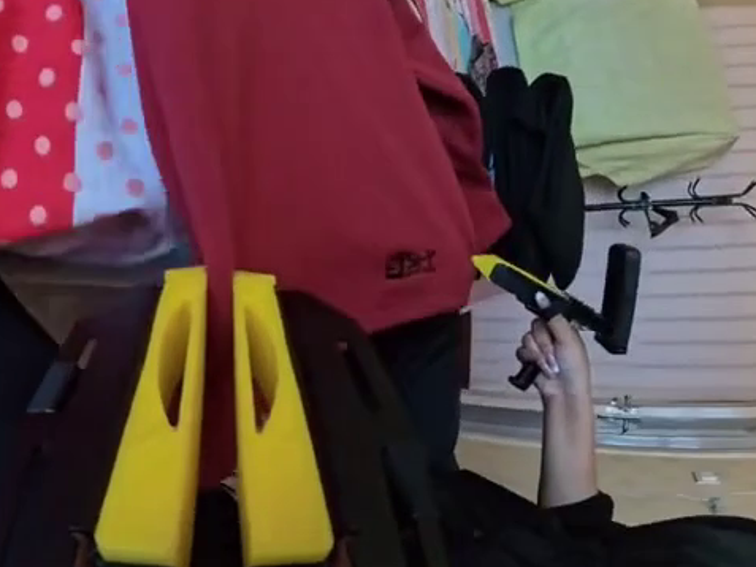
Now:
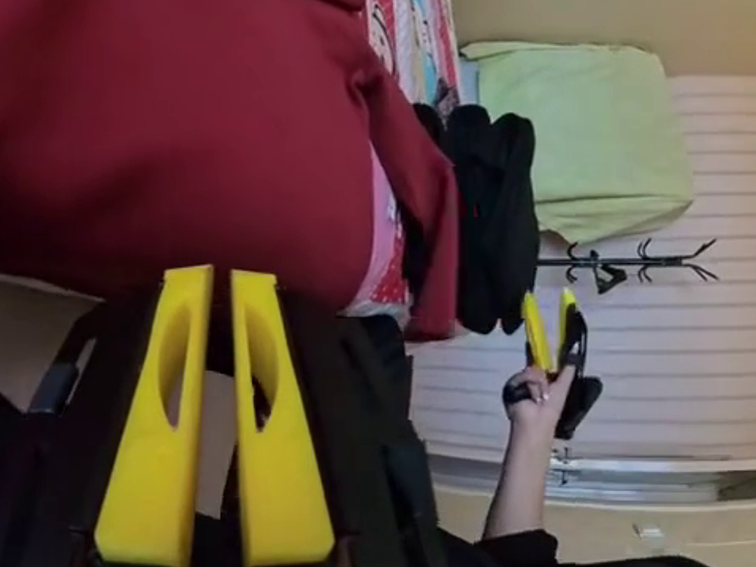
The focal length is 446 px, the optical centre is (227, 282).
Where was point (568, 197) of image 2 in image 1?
[613, 139]
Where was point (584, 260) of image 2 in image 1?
[634, 203]
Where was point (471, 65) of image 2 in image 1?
[504, 11]
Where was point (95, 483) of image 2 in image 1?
on the gripper
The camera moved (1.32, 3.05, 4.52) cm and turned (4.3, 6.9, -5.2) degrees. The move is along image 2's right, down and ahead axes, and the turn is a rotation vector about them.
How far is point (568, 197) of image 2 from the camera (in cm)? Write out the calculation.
Same point in image 1: (613, 139)
Lens distortion: too large to triangulate
Estimated depth ≈ 185.4 cm
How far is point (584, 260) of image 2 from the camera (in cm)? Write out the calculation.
Same point in image 1: (634, 203)
Lens distortion: too large to triangulate
Estimated depth ≈ 194.8 cm
